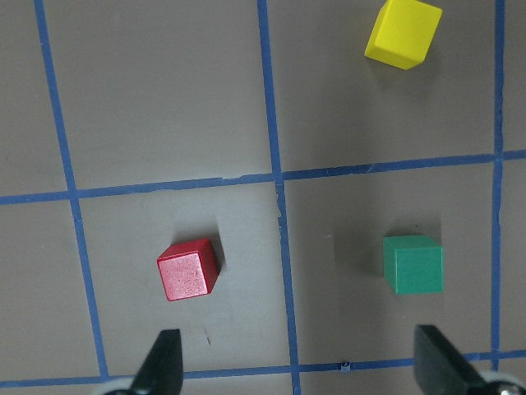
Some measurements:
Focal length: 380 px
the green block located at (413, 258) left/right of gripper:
right
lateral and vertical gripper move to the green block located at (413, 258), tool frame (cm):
right by 13.7; down by 2.9
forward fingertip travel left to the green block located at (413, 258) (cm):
22.8
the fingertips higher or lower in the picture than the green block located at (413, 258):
lower
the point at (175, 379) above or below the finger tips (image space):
below
